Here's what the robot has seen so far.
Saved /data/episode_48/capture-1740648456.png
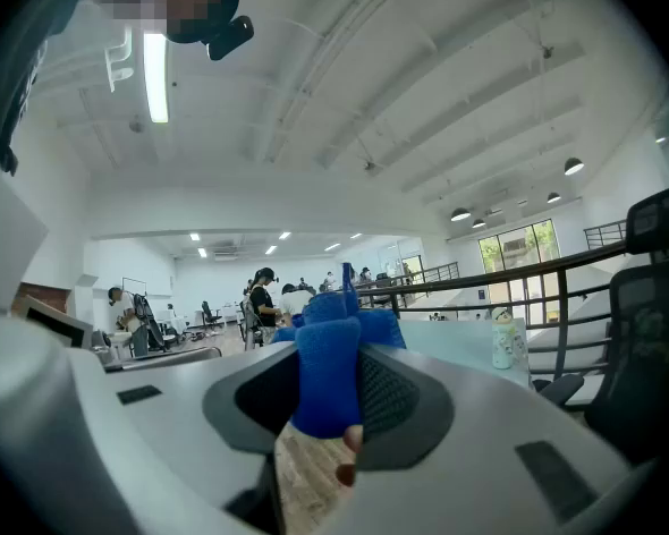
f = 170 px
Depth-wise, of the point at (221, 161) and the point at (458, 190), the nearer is the point at (221, 161).
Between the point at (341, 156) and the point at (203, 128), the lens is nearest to the point at (203, 128).
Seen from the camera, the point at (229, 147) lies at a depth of 2.11 metres.
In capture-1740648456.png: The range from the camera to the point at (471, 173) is 3.89 metres.
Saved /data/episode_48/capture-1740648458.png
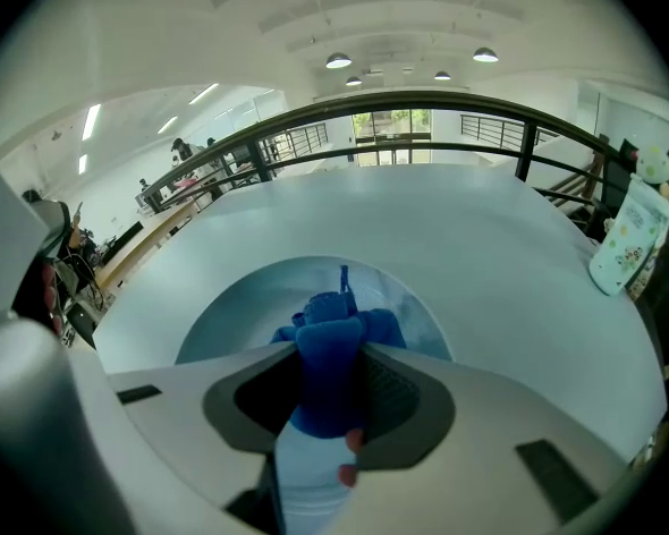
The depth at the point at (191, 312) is 0.22 metres.
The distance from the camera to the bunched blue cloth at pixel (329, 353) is 0.09 metres.
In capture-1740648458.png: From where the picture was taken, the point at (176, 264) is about 0.33 metres away.
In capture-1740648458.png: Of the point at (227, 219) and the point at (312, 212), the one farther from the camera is the point at (227, 219).
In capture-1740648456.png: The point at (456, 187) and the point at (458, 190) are 0.14 metres apart.
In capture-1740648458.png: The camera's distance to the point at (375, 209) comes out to 0.33 metres.
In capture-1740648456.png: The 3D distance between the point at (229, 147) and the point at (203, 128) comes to 0.56 metres.
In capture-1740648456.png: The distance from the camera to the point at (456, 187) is 4.47 metres.
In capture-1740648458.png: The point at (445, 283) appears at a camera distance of 0.18 metres.
